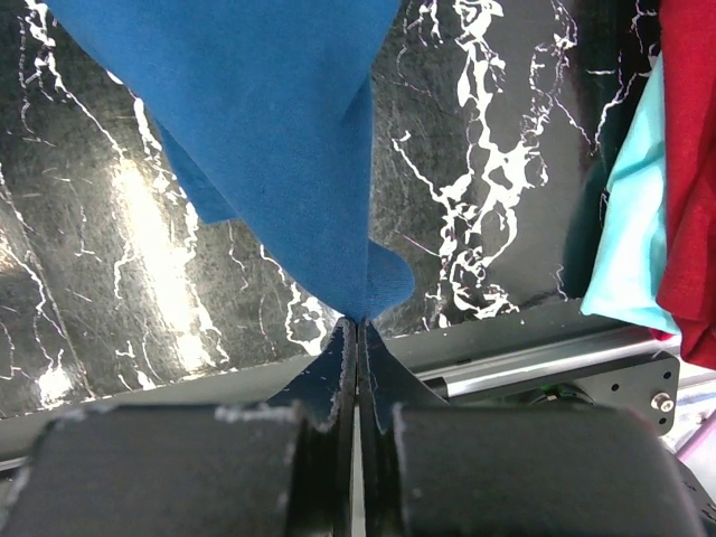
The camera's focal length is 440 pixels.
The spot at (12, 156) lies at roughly 0.220 metres from the camera.
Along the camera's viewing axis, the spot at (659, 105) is 0.230 metres out.
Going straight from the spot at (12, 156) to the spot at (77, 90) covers 0.048 metres.
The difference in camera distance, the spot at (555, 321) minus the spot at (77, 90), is 0.097 metres.
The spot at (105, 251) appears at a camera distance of 0.241 metres.
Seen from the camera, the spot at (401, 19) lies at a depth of 0.224 metres.
